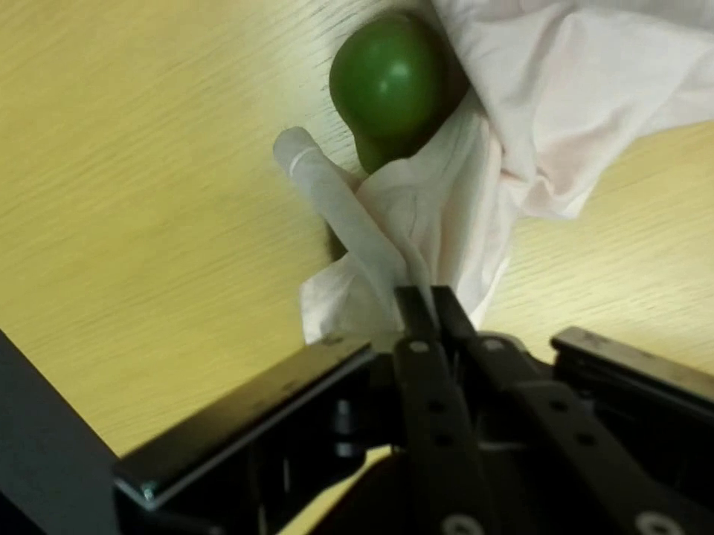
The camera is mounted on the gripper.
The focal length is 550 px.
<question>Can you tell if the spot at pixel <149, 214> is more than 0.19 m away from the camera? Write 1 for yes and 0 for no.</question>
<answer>1</answer>
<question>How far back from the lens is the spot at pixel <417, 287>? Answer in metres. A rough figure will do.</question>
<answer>I'd say 0.17 m.</answer>
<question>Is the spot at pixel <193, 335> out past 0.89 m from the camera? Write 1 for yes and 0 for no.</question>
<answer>0</answer>
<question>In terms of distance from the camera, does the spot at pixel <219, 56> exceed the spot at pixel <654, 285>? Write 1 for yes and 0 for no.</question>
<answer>0</answer>
